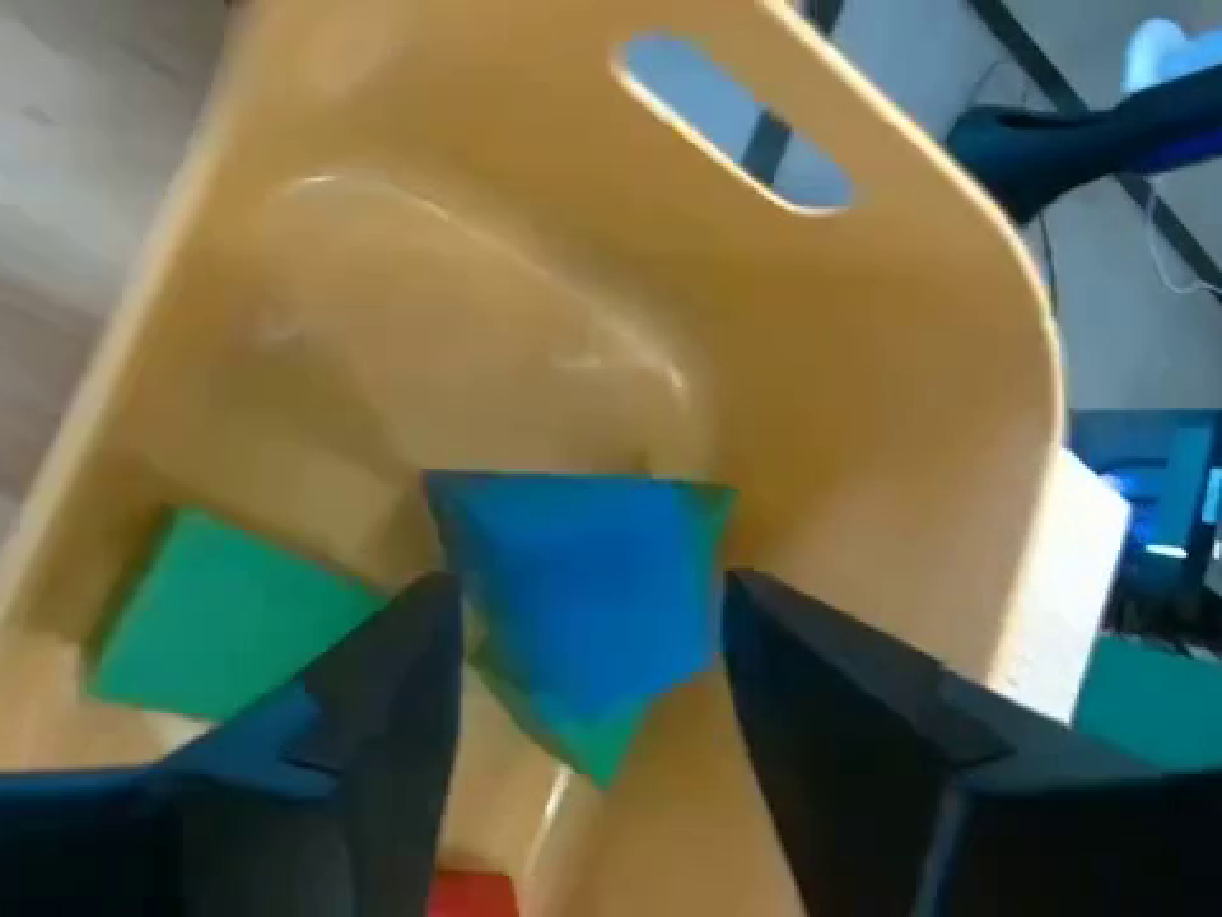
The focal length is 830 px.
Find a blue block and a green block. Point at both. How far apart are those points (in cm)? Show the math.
Blue block: pixel (571, 592), depth ~ 13.4 cm
Green block: pixel (217, 620), depth ~ 14.1 cm
Difference across the image ~ 6.0 cm
Depth difference = 14.1 - 13.4 = 0.7 cm
Straight-line distance = sqrt(difference across the image**2 + depth difference**2) = sqrt(6.0**2 + 0.7**2) = 6.0 cm
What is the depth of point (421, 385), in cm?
16.7
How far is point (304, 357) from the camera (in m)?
0.16
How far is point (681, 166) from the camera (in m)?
0.14
